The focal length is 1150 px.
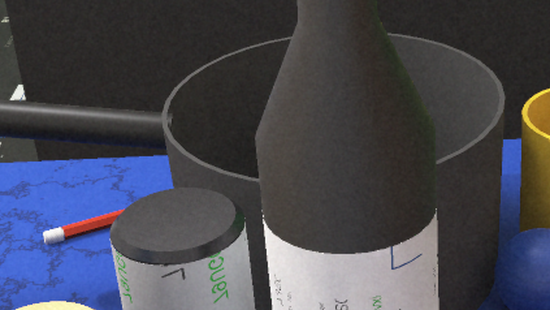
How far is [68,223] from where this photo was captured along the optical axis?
797mm

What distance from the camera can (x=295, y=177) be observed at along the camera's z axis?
458 mm

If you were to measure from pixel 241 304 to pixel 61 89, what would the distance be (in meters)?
0.615

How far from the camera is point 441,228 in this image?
61.7 cm

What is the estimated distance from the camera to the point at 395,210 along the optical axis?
46.2 centimetres

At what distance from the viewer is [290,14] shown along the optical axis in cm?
107.7

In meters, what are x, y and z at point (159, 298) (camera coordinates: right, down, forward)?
(-0.055, 0.068, 0.541)

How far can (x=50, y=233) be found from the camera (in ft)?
2.527

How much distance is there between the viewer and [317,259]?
0.472 metres

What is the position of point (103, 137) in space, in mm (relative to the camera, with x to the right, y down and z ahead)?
(-100, -10, 668)

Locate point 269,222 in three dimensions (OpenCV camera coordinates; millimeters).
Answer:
(-2, 28, 486)

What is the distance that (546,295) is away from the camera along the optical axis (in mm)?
627

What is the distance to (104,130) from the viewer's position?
66.6 cm
